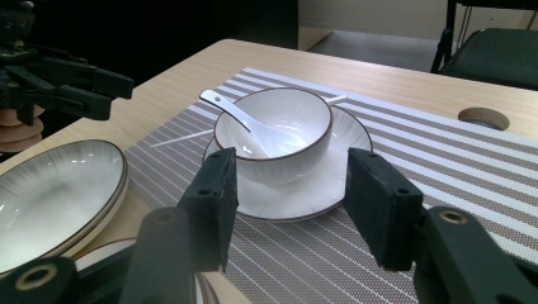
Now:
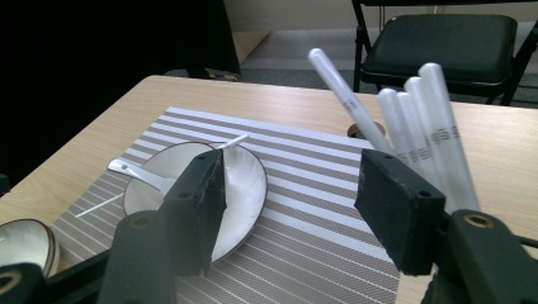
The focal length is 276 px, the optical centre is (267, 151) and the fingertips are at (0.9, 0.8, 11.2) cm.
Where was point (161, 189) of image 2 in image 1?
[252, 131]
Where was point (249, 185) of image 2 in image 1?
[342, 149]
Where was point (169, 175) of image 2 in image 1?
[262, 119]
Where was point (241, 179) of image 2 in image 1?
[334, 141]
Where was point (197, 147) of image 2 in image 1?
[297, 94]
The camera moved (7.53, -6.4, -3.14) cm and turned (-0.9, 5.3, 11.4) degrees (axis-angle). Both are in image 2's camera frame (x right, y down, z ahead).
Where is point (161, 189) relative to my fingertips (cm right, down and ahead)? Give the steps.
Match in image 1: (252, 131)
Lens distortion: small
Without the rotation = (252, 131) rotated by (0.9, -5.3, -11.4) degrees = (222, 132)
Disparity in x = 222 − 161 = 61 px
Pixels from centre = 222 − 267 = -45 px
Depth = (focal length × move right − pixels from centre × move ahead) ÷ disparity = (276 × 7.53 − (-45) × (-3.14)) ÷ 61 = (2078.28 − 141.3) ÷ 61 = 1936.98 ÷ 61 = 31.8 cm
Right of the camera = (x − centre x) × depth ÷ focal length = (161 − 267) × 31.8 ÷ 276 = -12.2 cm
Down from the camera = (y − centre y) × depth ÷ focal length = (189 − 151) × 31.8 ÷ 276 = 4.4 cm
Offset = (right, down, depth) − fingertips = (-12.2, 4.4, 31.8) − (0.9, 0.8, 11.2) = (-13.1, 3.6, 20.6) cm
Is that point where the fingertips would close? no
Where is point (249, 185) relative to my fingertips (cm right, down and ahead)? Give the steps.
Match in image 1: (342, 149)
Lens distortion: small
Without the rotation = (342, 149) rotated by (0.9, -5.3, -11.4) degrees = (313, 133)
Disparity in x = 313 − 249 = 64 px
Pixels from centre = 313 − 267 = 46 px
Depth = (focal length × move right − pixels from centre × move ahead) ÷ disparity = (276 × 7.53 − 46 × (-3.14)) ÷ 64 = (2078.28 − (-144.44)) ÷ 64 = 2222.72 ÷ 64 = 34.7 cm
Right of the camera = (x − centre x) × depth ÷ focal length = (249 − 267) × 34.7 ÷ 276 = -2.3 cm
Down from the camera = (y − centre y) × depth ÷ focal length = (185 − 151) × 34.7 ÷ 276 = 4.3 cm
Offset = (right, down, depth) − fingertips = (-2.3, 4.3, 34.7) − (0.9, 0.8, 11.2) = (-3.2, 3.5, 23.5) cm
Is that point where the fingertips would close? no
